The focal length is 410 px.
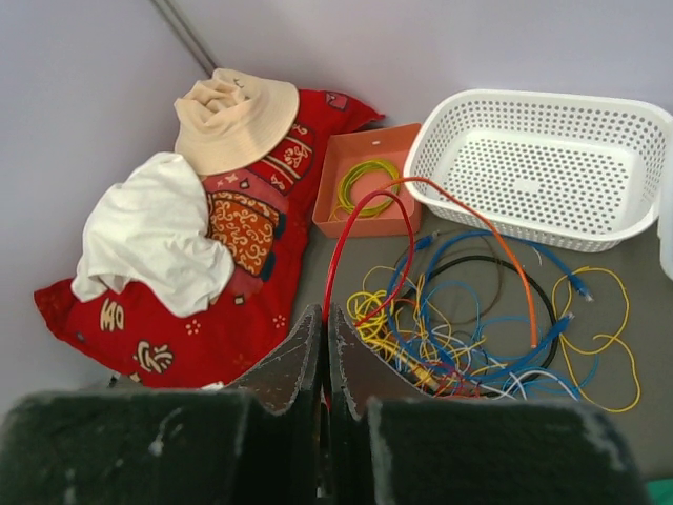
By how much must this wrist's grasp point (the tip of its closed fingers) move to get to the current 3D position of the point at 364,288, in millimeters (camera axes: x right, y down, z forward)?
(51, 36, 555)

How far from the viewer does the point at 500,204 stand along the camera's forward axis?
680 mm

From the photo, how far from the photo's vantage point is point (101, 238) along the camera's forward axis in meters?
0.631

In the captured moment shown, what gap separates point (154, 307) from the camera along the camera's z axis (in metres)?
0.656

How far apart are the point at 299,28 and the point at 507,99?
38.7 centimetres

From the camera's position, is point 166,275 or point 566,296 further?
point 166,275

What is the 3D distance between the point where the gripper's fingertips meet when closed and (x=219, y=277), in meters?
0.549

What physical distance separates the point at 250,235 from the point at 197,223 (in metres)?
0.089

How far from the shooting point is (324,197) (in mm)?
779

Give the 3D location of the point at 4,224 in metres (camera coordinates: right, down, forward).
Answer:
(-0.542, -0.051, 0.665)

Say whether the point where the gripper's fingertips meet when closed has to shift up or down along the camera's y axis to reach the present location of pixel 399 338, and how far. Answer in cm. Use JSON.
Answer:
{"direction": "down", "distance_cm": 10.4}

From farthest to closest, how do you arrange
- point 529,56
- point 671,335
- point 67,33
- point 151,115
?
point 151,115
point 67,33
point 529,56
point 671,335

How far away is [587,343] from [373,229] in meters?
0.361

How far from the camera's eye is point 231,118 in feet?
2.264

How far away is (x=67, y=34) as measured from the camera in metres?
0.683

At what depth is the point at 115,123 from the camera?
782mm

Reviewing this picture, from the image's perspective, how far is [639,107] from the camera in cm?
58.2

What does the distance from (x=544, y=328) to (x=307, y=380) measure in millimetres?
579

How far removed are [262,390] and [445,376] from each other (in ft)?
1.827

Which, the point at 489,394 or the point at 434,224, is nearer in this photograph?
the point at 489,394

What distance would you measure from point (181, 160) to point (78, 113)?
21.0cm

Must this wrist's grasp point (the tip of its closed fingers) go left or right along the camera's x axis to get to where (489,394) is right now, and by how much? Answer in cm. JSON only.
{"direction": "right", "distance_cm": 21.2}

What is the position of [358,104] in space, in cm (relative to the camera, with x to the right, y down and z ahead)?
(4.3, -29.9, 81.3)

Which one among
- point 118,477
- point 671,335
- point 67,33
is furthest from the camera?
point 67,33

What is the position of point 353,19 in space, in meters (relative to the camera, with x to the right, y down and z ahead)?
(0.029, -0.391, 0.676)

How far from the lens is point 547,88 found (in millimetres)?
649
